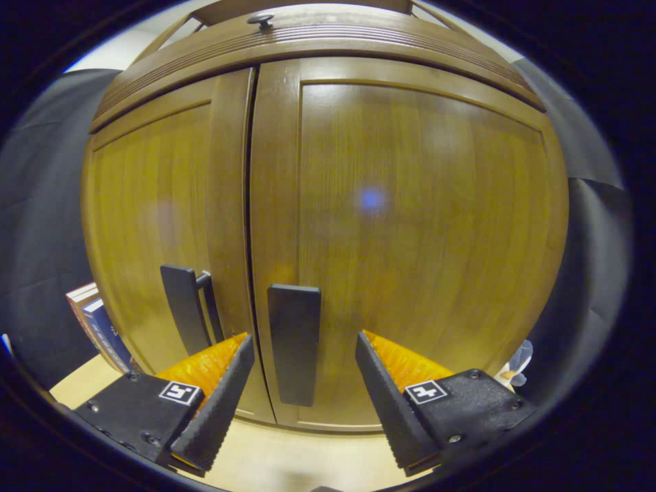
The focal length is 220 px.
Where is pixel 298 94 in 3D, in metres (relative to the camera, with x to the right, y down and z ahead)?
(-0.015, -0.115, 0.111)

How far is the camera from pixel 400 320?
0.489 ft

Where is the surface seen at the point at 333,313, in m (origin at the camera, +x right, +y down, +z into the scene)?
(0.005, 0.056, 0.152)

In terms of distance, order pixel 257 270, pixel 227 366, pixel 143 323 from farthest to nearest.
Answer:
pixel 143 323, pixel 257 270, pixel 227 366

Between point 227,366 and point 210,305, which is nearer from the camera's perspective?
point 227,366

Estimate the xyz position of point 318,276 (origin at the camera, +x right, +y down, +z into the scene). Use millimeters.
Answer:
(-6, 23, 144)

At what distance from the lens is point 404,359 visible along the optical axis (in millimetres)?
100

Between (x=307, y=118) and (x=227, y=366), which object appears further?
(x=307, y=118)

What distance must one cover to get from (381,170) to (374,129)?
31 millimetres

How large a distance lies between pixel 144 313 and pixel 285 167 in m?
0.259

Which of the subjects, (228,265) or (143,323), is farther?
(143,323)

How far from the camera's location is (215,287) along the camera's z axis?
162mm

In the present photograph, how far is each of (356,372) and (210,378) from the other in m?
0.138

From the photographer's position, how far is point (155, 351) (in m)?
0.210

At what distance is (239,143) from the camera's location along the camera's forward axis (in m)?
0.131

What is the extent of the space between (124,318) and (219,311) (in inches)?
8.09

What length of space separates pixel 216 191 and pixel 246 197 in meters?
0.027

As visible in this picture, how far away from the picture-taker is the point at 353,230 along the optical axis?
13.4 cm

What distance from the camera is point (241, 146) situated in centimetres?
13.1

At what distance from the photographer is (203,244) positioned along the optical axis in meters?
0.156

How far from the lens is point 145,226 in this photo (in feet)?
0.506

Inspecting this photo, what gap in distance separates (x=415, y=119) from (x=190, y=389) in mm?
202

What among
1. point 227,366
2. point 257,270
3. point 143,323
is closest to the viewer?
point 227,366
